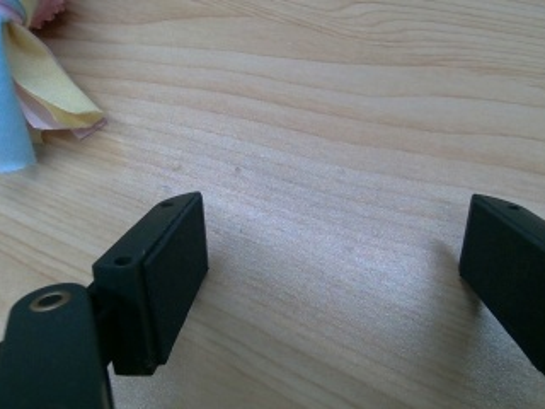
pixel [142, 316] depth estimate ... 2.5 in
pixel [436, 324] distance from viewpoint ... 3.6 in
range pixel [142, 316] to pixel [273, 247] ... 1.9 in
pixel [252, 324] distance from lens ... 3.8 in
